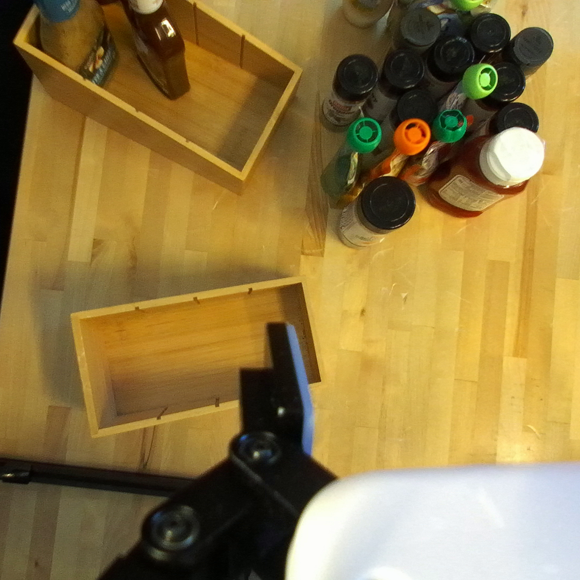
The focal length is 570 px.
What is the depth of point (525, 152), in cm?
54.2
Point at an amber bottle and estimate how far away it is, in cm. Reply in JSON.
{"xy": [158, 37], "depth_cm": 56.8}
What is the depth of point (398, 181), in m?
0.564
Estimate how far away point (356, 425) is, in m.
0.671
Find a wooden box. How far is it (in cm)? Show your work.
Position in the image: (165, 349)
Edge pixels: (80, 375), (312, 336)
Size in pixels = sqrt((312 - 80)**2 + (375 - 336)**2) = 235 px
Real size ~ 26.3 cm
Distance = focal length * real size / size in pixels = 570 * 26.3 / 235 = 63.8 cm
